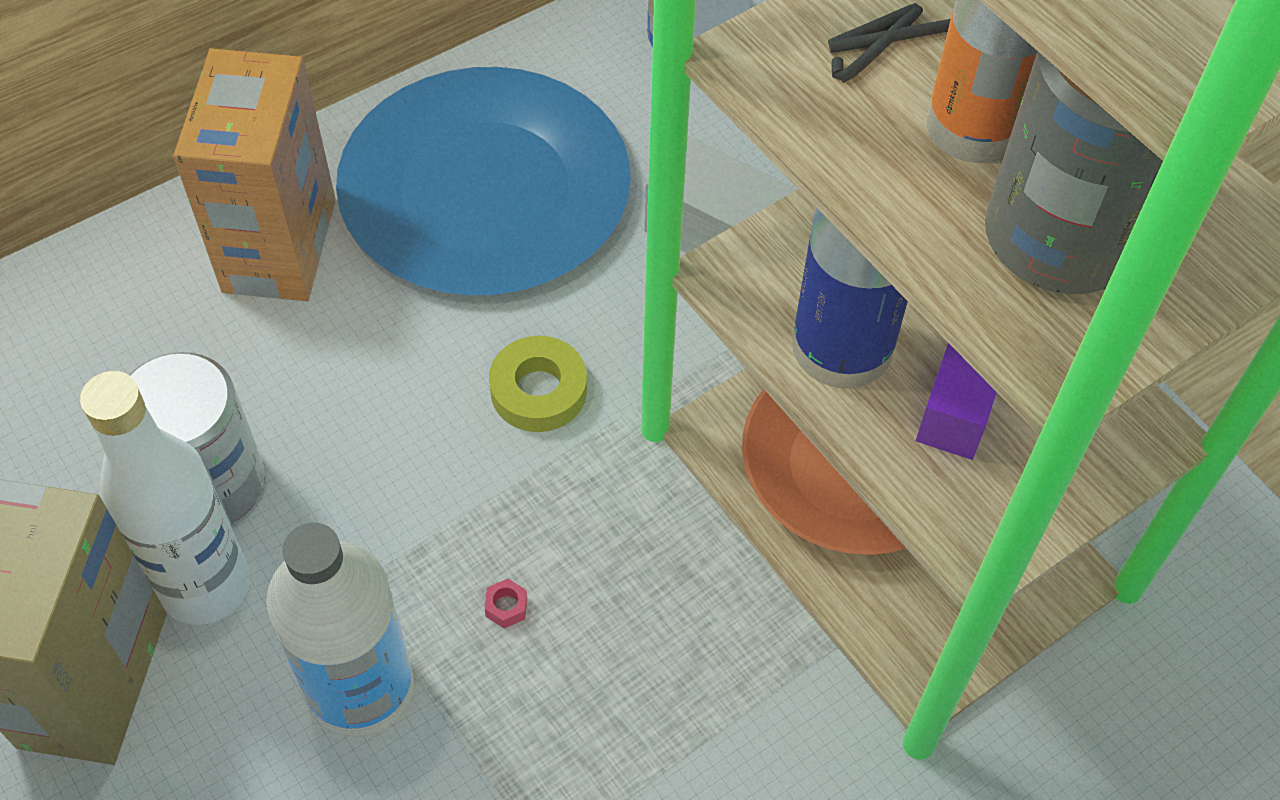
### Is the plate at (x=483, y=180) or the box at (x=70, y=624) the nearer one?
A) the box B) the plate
A)

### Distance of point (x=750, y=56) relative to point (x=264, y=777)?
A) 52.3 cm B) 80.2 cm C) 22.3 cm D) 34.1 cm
A)

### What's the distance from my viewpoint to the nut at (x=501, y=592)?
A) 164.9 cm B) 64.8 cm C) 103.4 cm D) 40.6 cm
C)

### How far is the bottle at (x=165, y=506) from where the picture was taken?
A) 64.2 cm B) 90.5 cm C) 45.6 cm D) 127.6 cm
B)

